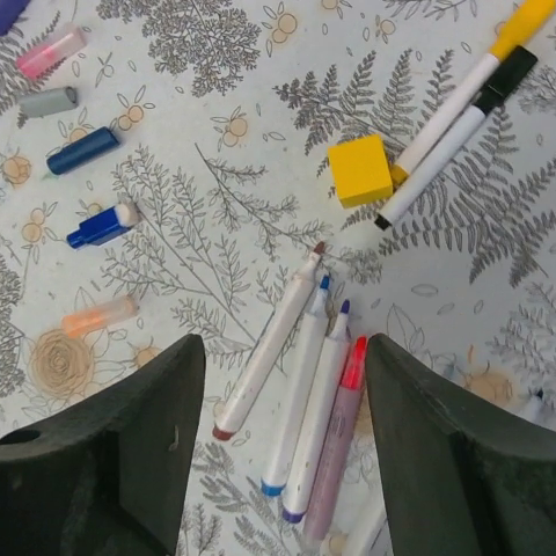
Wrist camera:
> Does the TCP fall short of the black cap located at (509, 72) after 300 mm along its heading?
No
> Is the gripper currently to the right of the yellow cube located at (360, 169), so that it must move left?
No
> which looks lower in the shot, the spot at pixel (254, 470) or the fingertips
The spot at pixel (254, 470)
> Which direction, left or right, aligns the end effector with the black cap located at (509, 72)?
Right
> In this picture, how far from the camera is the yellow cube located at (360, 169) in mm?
228 mm
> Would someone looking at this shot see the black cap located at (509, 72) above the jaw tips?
Yes
